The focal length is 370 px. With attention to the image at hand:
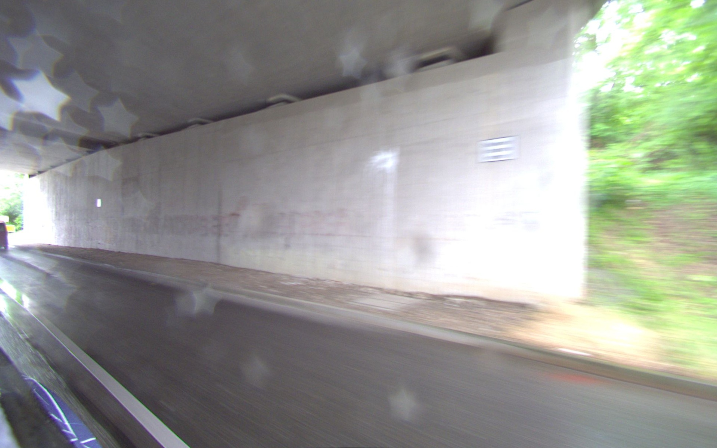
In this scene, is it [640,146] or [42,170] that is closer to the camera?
[640,146]

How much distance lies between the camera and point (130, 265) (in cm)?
1442

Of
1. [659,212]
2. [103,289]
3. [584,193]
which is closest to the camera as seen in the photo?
[584,193]

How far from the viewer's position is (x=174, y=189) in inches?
631

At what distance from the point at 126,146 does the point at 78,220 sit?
667 centimetres

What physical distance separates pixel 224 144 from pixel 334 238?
20.8 feet

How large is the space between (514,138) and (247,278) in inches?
293

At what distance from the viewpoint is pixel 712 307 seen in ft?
16.7

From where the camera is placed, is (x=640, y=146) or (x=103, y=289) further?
(x=640, y=146)

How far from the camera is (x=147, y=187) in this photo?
58.9ft

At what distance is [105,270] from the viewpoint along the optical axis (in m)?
13.6

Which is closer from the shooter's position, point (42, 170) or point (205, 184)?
point (205, 184)

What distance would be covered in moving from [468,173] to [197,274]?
837 centimetres

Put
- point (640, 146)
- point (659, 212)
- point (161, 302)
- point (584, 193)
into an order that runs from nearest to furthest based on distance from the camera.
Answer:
point (584, 193), point (659, 212), point (640, 146), point (161, 302)

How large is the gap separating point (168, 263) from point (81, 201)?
53.1 feet

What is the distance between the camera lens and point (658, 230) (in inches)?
295

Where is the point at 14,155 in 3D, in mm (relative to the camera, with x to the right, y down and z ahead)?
(-24145, -4650, 26609)

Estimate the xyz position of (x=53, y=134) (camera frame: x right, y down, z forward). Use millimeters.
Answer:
(-17367, -4995, 21611)

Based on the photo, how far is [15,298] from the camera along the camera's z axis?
806 cm

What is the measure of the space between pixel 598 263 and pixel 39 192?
4511 centimetres

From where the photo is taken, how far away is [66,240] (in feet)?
92.6

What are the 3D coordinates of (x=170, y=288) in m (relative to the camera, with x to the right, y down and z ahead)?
(-4.65, 1.62, 9.52)

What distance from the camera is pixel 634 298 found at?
580cm
